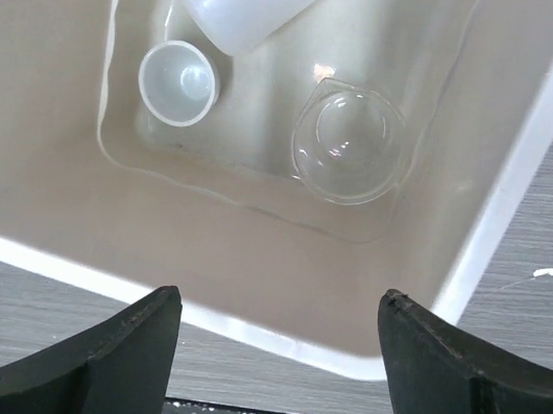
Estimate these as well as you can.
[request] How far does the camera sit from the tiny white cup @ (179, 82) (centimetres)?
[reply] About 26.6cm
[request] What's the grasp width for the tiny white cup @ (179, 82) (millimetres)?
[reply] About 44mm
